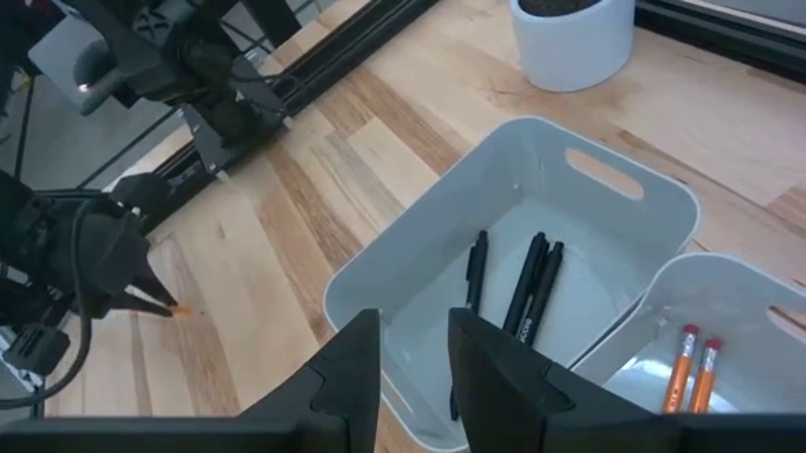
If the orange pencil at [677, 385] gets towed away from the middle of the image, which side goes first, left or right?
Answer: right
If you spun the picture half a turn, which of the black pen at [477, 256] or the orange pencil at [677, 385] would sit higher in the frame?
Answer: the orange pencil
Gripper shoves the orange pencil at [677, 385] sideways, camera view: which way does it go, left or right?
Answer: right
